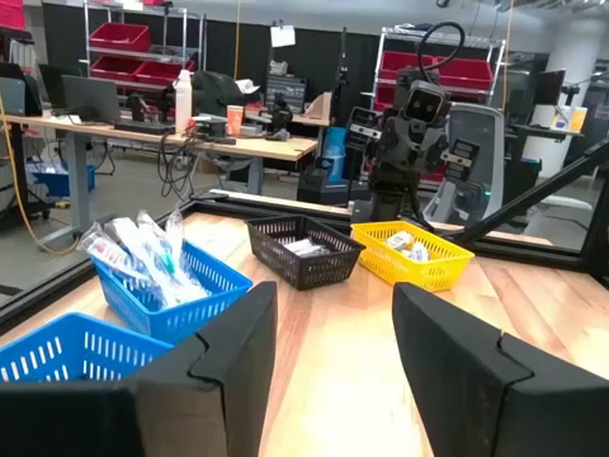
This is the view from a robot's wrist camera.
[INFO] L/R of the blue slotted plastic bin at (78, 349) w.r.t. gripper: Left
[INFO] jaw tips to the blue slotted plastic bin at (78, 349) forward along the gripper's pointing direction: 18.2 cm
